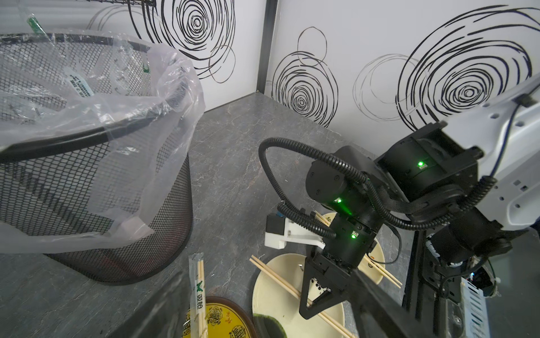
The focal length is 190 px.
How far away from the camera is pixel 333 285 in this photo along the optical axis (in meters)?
0.239

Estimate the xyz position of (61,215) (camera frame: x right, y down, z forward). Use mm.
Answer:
(-168, 33, 153)

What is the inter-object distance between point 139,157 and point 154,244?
0.507 feet

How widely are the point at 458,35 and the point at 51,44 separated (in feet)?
2.594

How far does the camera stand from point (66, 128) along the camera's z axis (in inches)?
4.64

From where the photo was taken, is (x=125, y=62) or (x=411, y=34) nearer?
(x=125, y=62)

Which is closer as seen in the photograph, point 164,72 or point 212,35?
point 164,72

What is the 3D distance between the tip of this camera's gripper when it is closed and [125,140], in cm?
13.6

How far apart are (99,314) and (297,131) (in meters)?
0.631

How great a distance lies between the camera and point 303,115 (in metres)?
0.826

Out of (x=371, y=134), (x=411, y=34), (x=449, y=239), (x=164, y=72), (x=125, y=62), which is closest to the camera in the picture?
(x=164, y=72)

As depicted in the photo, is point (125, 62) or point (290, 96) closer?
point (125, 62)

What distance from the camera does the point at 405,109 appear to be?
1.960 ft

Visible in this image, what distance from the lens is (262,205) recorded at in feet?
1.445

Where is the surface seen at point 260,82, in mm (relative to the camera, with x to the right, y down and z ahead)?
(-35, -377, 856)

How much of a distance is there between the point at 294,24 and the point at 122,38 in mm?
612

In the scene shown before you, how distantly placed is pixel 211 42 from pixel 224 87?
15.2 cm

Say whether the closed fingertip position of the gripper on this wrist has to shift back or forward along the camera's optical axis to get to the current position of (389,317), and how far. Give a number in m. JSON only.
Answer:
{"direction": "back", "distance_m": 0.032}

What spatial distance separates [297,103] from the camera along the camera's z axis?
820mm

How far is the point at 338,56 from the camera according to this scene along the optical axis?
25.30 inches

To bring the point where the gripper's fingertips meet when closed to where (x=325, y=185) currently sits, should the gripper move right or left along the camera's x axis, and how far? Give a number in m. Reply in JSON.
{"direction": "right", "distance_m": 0.065}

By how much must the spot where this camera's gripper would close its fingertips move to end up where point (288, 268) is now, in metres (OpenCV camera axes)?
(0.037, 0.118, 0.252)

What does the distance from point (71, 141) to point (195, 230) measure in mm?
286

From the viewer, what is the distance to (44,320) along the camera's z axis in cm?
25.7

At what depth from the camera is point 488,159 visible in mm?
178

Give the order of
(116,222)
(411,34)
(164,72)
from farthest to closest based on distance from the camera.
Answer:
(411,34) → (164,72) → (116,222)

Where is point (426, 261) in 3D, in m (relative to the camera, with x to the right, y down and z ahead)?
(0.335, 0.179, 0.399)
